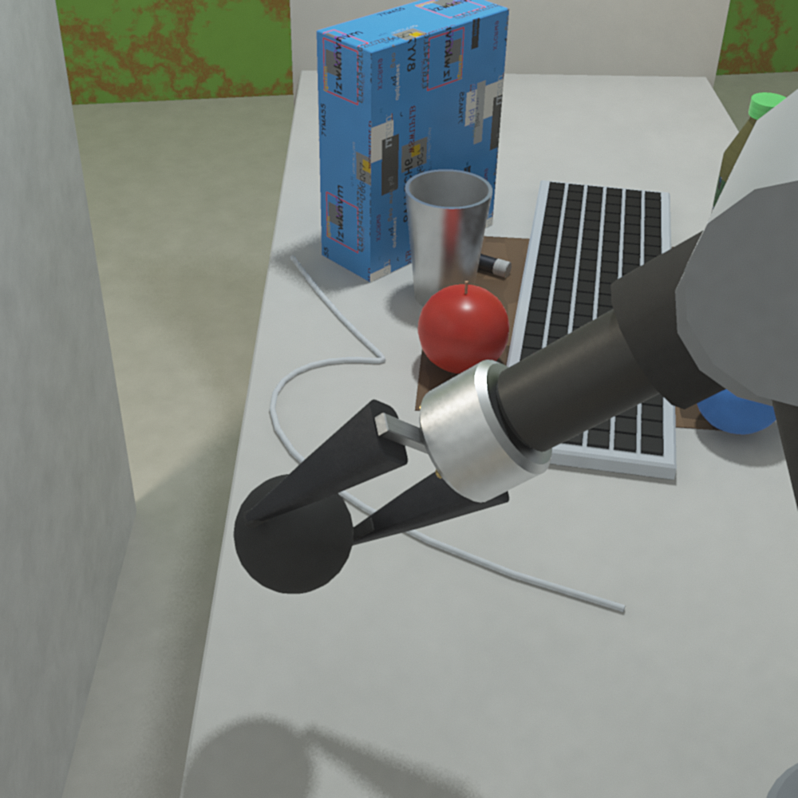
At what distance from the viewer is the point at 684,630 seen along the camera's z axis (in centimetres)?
69.2

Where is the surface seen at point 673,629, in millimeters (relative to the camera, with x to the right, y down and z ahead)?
(167, 140, 693)

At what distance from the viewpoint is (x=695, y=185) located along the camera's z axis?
3.877 feet

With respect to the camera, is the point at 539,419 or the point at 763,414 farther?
the point at 763,414

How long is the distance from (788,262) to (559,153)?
91.5cm

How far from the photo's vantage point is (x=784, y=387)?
37.7 centimetres

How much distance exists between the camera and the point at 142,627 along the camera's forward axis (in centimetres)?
168.5

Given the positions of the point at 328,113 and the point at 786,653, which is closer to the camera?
the point at 786,653

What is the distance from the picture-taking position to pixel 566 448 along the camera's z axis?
0.809 m

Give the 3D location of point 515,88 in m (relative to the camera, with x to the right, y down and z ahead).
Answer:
(0.141, -0.378, 1.384)

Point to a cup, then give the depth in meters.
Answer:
[445,228], 0.917 meters

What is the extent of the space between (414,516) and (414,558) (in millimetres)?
156

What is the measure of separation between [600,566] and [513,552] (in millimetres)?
57

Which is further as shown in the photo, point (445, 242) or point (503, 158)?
point (503, 158)

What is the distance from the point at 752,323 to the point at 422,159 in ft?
2.136

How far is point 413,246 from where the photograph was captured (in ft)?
3.112

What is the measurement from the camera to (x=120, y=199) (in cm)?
277.8

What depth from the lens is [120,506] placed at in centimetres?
176.5
